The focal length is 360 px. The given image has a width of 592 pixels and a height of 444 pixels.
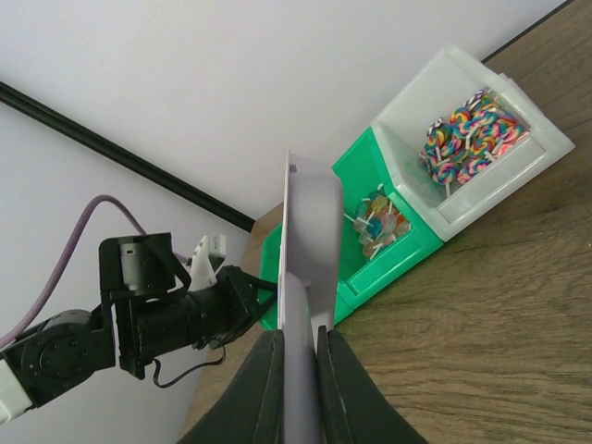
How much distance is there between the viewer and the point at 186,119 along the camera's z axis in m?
0.714

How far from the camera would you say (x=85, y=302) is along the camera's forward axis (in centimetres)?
72.1

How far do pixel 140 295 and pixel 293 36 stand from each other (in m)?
0.406

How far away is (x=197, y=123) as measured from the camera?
0.717m

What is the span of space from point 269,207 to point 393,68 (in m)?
0.478

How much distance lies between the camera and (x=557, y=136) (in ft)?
0.868

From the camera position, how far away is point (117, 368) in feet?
2.334

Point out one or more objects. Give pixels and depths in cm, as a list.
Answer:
- scoop (310, 240): 13.9 cm
- white bin (407, 120): 43.5 cm

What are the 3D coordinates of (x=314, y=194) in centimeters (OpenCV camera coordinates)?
(0.8, -1.1, 14.0)

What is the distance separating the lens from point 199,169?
2.780ft

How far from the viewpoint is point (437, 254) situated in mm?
361

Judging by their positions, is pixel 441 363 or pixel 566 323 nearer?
pixel 566 323

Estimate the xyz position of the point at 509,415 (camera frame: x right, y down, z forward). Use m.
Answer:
(0.144, 0.130, 0.239)

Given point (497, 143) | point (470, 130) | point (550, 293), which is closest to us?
point (550, 293)

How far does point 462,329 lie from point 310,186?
9.07 inches

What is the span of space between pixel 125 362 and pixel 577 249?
1.284 feet

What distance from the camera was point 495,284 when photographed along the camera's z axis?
0.960 ft

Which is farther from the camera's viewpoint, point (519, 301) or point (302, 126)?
point (302, 126)
